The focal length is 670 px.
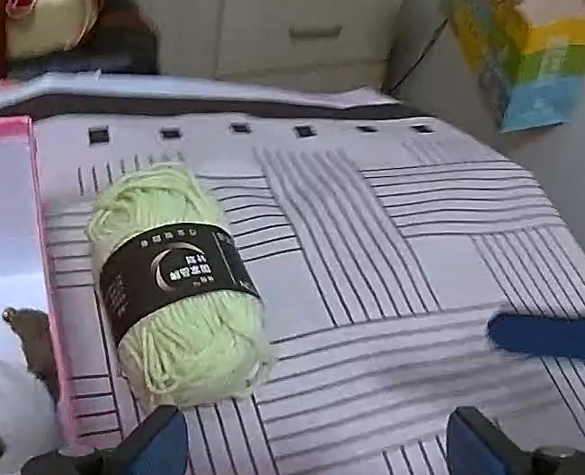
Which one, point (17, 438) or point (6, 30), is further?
point (6, 30)

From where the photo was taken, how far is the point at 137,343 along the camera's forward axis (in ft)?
0.971

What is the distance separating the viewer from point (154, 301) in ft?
0.981

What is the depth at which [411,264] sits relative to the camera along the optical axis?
42.4cm

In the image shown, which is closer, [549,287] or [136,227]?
[136,227]

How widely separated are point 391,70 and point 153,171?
102.5 cm

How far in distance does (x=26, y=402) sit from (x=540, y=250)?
1.189 ft

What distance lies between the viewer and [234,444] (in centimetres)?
32.3

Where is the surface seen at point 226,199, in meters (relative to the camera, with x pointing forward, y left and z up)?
(0.438, 0.043, 0.025)

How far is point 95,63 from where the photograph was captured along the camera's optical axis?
777 mm

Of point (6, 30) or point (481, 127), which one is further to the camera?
point (481, 127)

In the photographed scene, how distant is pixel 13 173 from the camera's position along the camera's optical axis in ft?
1.002

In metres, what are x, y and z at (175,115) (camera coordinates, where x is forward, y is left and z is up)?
(0.505, 0.090, 0.094)

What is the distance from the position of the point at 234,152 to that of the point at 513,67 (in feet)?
1.427

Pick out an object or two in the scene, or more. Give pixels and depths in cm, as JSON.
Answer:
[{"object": "striped cloth", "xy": [394, 249], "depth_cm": 43.0}, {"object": "colourful gift bag", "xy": [519, 15], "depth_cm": 69.3}, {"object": "light green yarn skein", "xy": [173, 285], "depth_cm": 30.1}]

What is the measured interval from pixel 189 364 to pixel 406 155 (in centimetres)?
28.8

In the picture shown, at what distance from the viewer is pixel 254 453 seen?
0.321 meters

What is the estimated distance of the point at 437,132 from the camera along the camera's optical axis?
563 millimetres
